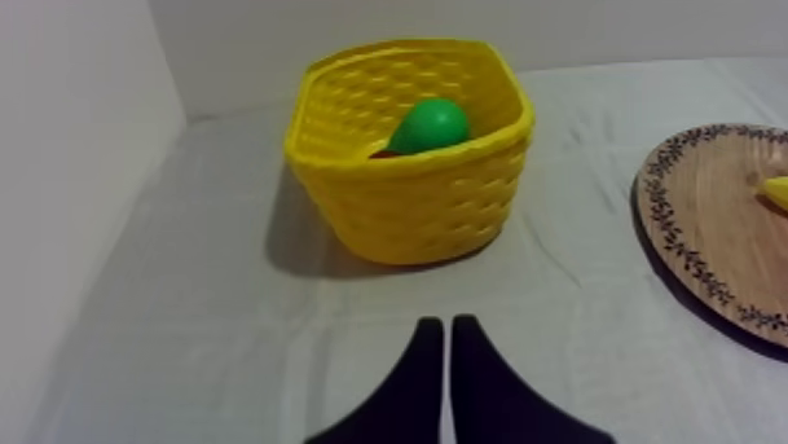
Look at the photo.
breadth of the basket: 16.9 centimeters.
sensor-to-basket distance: 32.6 centimeters.
